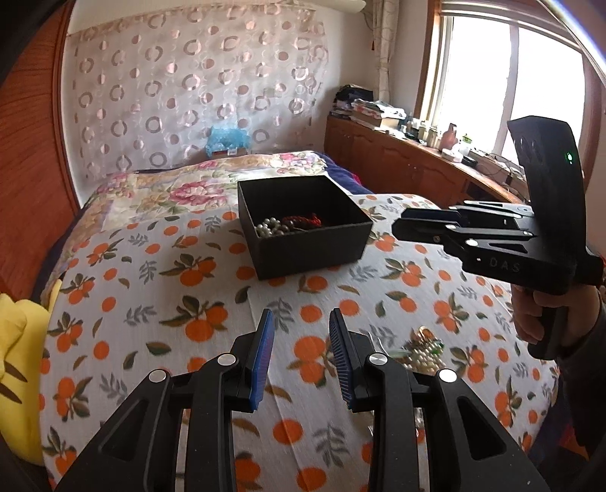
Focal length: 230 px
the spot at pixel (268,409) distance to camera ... 5.7 inches.
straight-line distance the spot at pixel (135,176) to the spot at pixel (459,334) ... 58.8 inches.
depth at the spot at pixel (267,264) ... 8.8 inches.
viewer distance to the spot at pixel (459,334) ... 8.2 inches.
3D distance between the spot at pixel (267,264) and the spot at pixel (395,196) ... 13.4 inches.
